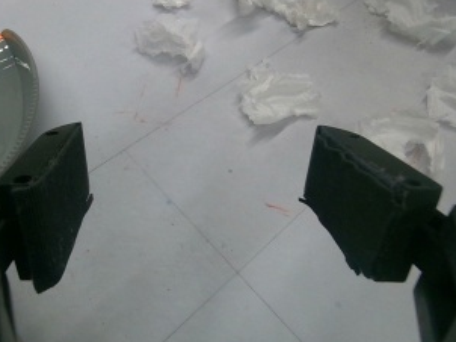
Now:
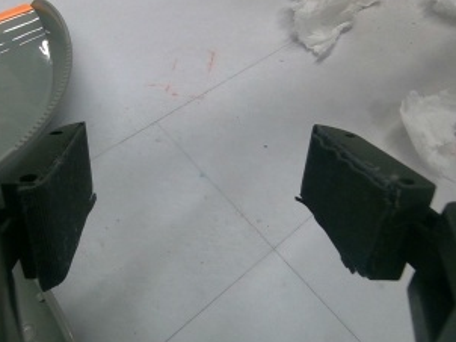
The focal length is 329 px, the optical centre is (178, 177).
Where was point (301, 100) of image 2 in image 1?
[264, 123]
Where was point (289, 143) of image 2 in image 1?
[252, 166]
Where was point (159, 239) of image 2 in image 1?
[127, 268]
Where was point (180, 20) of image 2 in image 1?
[148, 45]
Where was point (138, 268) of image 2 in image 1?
[106, 298]
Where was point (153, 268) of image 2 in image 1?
[121, 297]
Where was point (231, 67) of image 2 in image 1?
[198, 92]
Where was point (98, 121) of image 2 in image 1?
hidden
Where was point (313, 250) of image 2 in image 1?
[274, 272]
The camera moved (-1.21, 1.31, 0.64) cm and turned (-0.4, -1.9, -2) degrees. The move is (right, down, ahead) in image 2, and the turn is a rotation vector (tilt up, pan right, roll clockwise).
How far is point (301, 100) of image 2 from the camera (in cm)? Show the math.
Match in image 1: (264, 123)
Lens distortion: small
With the camera's turn undone = (264, 123) rotated by (0.4, 1.9, 2) degrees = (278, 123)
Parallax in x = 278 - 301 = -23 px
Pixels from centre = 278 - 178 = 100 px
Depth = (focal length * move right - pixels from centre * move ahead) / parallax = (329 * (-1.21) - 100 * 0.64) / (-23) = (-398.09 - 64) / (-23) = -462.09 / (-23) = 20.1 cm
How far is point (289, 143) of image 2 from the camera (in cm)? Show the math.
Match in image 1: (252, 166)
Lens distortion: small
With the camera's turn undone = (252, 166) rotated by (0.4, 1.9, 2) degrees = (264, 166)
Parallax in x = 264 - 289 = -25 px
Pixels from centre = 264 - 178 = 86 px
Depth = (focal length * move right - pixels from centre * move ahead) / parallax = (329 * (-1.21) - 86 * 0.64) / (-25) = (-398.09 - 55.04) / (-25) = -453.13 / (-25) = 18.1 cm
